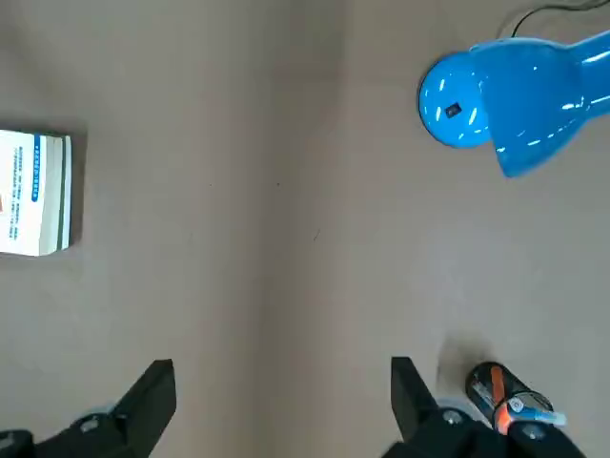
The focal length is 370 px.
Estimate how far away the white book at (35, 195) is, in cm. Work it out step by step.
True span ~ 16.8 cm
Endpoints: (35, 134), (35, 256)
Span in pixels = 256 - 134 = 122 px
Depth = focal length * true span / span in pixels = 370 * 16.8 / 122 = 51.0 cm
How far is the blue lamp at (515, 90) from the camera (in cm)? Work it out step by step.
True span ~ 9.6 cm
Endpoints: (512, 38), (521, 174)
Span in pixels = sqrt((521 - 512)**2 + (174 - 38)**2) = 136 px
Depth = focal length * true span / span in pixels = 370 * 9.6 / 136 = 26.1 cm
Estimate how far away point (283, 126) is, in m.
0.555
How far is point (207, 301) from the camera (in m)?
0.583
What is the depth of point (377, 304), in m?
0.592
